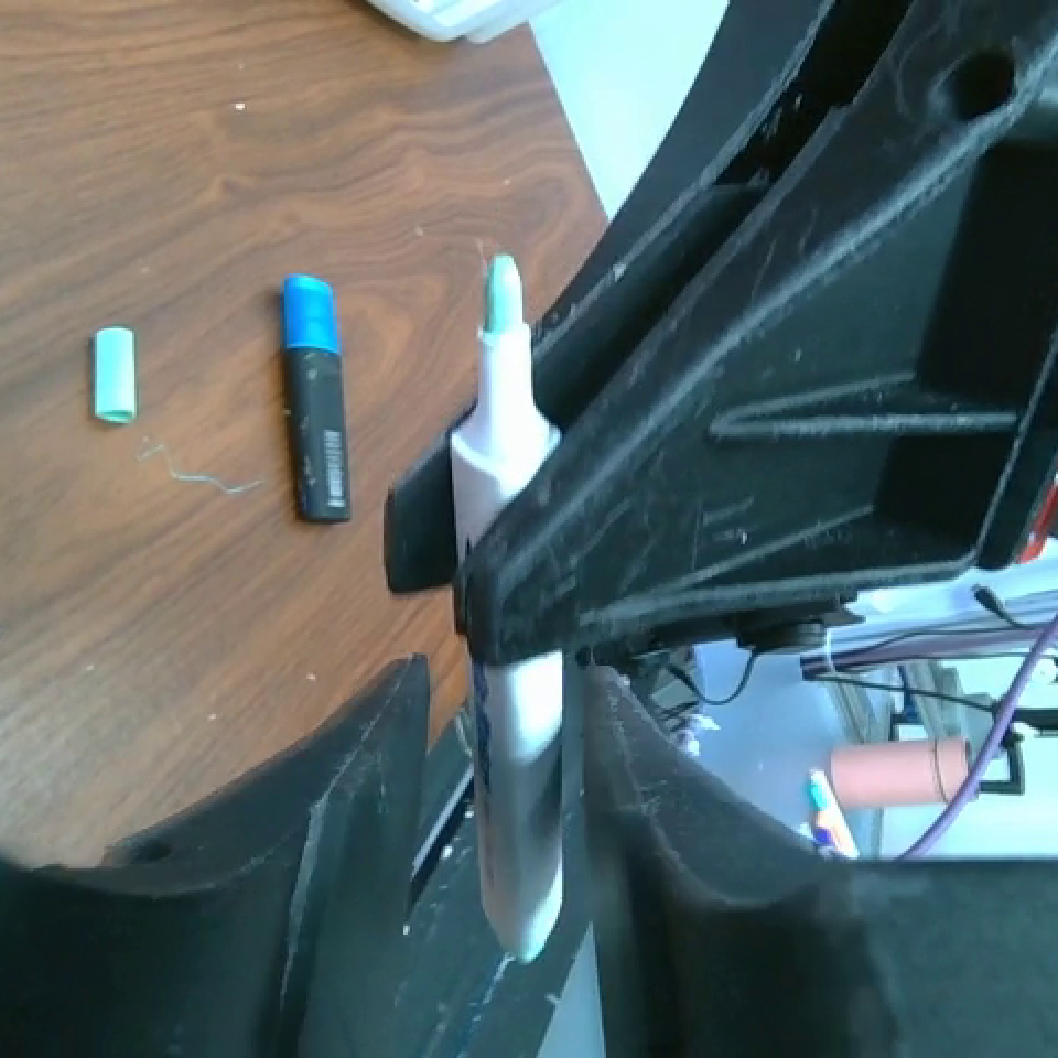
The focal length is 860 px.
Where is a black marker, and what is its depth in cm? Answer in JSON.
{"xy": [316, 441], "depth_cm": 35.7}
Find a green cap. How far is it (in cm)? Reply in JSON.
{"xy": [115, 373], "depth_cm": 28.9}
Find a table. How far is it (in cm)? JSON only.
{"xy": [54, 177], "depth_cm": 29.2}
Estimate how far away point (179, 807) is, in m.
0.285
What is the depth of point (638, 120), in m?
0.721
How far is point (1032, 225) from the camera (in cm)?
10.6
